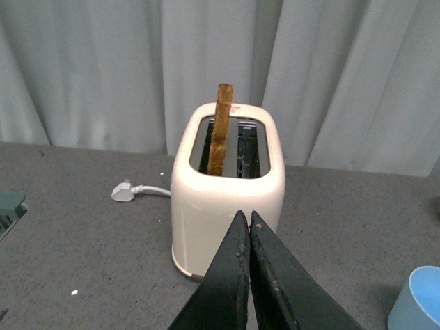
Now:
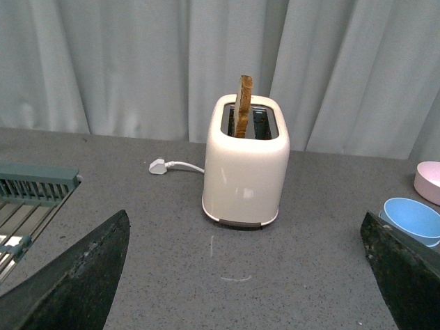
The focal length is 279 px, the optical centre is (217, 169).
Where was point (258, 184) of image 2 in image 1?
hidden
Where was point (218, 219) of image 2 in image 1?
[190, 274]
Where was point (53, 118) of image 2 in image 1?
[5, 126]
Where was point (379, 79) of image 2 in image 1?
[400, 81]
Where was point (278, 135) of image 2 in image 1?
[268, 169]
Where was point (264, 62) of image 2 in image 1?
[256, 60]
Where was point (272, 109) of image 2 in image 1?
[264, 125]
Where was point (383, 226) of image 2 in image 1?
on the gripper
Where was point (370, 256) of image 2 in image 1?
on the gripper
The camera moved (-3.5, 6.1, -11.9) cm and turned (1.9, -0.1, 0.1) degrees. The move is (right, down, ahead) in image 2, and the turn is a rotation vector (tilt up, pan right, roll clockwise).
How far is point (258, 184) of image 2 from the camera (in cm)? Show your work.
Match in image 1: hidden, so can't triangulate
Depth by eye ≈ 42.3 cm
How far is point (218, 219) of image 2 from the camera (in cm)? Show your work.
Match in image 1: (190, 274)
Lens distortion: small
With the camera's turn undone = (190, 274) rotated by (-1.9, 0.1, -0.1) degrees = (190, 285)
Parallax in y = 285 − 219 = 66 px
Pixels from centre = 285 − 169 = 116 px
Depth = (focal length × move down − pixels from centre × move ahead) / parallax = (279 × 6.1 − 116 × (-11.9)) / 66 = (1701.9 − (-1380.4)) / 66 = 3082.3 / 66 = 46.7 cm
